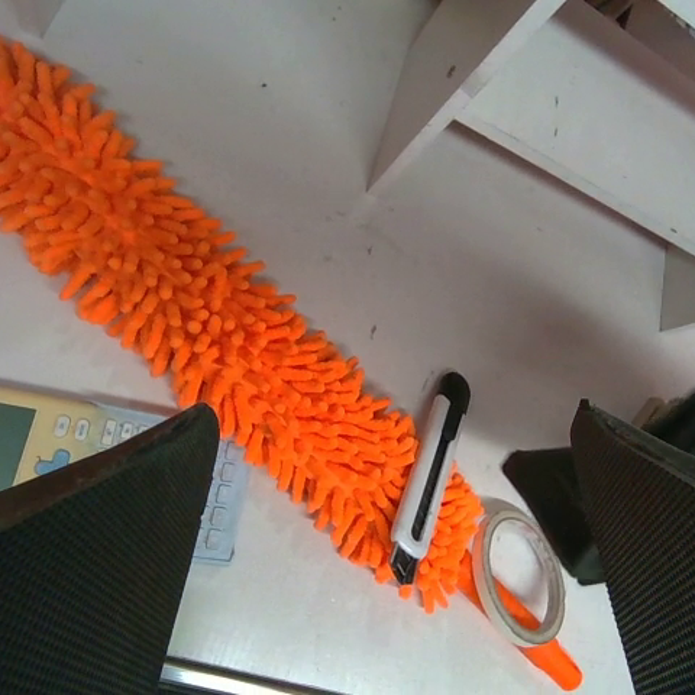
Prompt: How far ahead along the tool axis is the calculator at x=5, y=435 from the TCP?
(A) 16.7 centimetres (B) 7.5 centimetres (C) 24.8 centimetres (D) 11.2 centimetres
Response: B

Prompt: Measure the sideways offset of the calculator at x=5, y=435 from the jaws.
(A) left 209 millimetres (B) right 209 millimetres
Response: A

